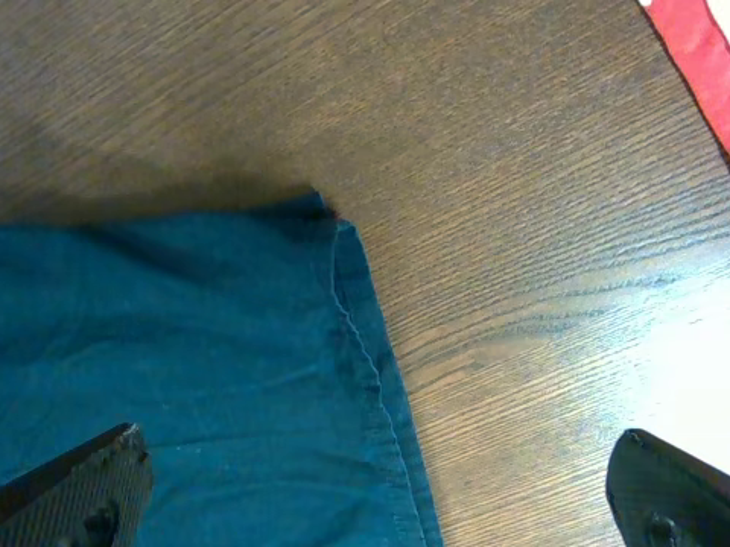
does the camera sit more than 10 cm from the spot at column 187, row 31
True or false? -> true
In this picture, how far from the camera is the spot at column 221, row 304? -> roughly 26 cm
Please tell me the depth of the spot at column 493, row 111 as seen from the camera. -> roughly 22 cm
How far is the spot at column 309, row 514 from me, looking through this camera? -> roughly 27 cm
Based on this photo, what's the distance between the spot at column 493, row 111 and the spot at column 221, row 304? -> roughly 16 cm
